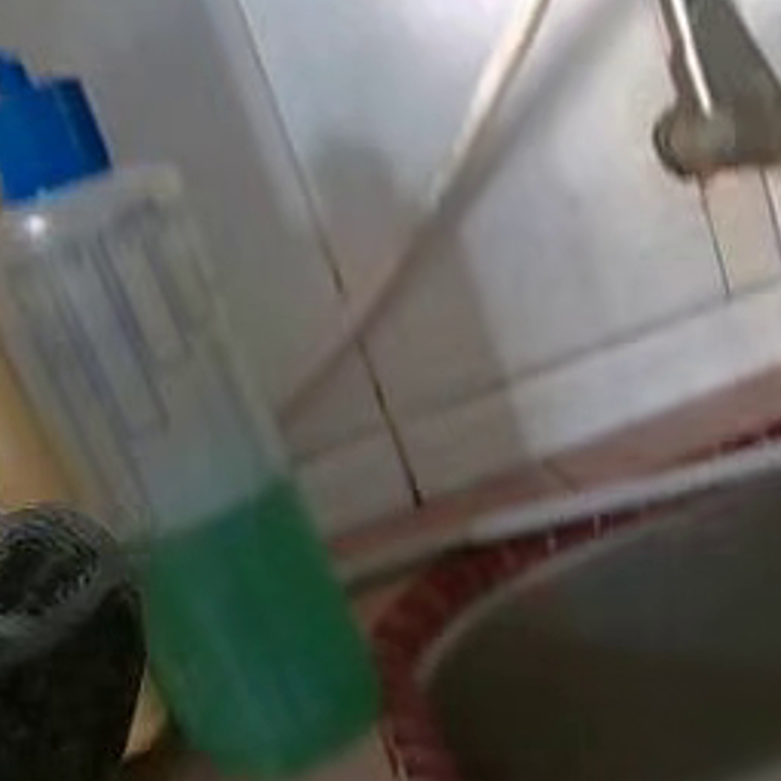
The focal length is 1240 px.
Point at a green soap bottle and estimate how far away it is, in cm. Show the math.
Location: (93, 261)
Edges: (8, 56), (294, 770)
Span in pixels = √((294 - 8)² + (770 - 56)²) = 769 px
True span ≈ 21.5 cm
Distance from the camera = focal length × true span / span in pixels = 1240 × 21.5 / 769 = 34.7 cm
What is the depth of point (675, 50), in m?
0.492
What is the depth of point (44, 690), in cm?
8.1
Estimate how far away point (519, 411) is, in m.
0.555
